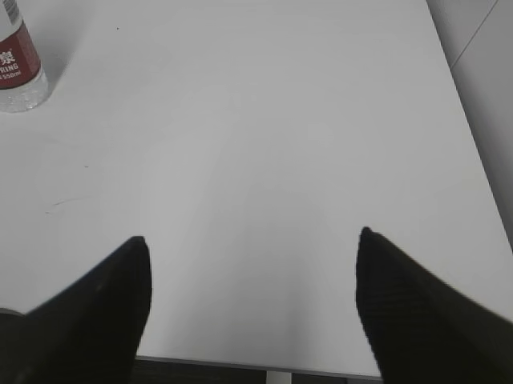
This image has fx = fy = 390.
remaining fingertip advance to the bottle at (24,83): 31 centimeters
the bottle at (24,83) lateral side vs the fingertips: left
